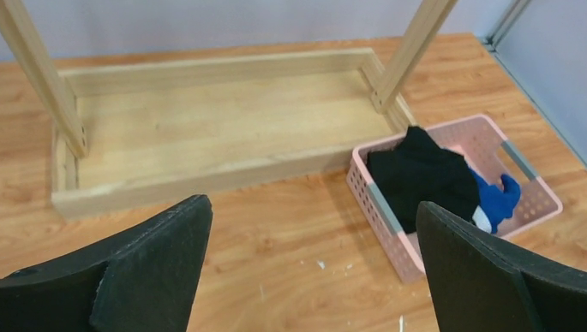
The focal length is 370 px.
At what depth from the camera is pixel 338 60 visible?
2.423 ft

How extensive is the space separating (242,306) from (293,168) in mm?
217

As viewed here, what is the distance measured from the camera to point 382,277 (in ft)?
1.766

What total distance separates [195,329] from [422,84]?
0.648 metres

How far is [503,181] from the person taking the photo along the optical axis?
0.621m

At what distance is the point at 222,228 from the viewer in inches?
21.30

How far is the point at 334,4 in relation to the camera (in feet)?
2.460

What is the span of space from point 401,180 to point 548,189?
0.263m

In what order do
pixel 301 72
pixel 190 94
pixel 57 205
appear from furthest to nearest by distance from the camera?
pixel 301 72
pixel 190 94
pixel 57 205

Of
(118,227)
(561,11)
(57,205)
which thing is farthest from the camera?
(561,11)

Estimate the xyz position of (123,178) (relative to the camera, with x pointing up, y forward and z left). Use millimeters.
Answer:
(-18, 552, 248)

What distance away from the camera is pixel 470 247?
9.6cm

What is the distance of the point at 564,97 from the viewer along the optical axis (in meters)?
0.845

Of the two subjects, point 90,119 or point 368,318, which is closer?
point 368,318

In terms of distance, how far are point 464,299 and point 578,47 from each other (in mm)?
967

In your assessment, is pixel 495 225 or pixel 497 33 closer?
pixel 495 225

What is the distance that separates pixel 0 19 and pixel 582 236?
2.891 ft

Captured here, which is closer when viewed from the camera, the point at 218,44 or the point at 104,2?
the point at 104,2

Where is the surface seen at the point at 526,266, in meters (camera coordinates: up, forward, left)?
(-0.022, 0.079, -0.051)

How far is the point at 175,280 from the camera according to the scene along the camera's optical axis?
0.120 m

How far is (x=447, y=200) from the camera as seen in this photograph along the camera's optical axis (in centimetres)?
51.0

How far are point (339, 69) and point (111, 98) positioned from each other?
429 millimetres

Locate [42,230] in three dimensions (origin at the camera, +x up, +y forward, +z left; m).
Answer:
(-0.085, 0.499, 0.330)
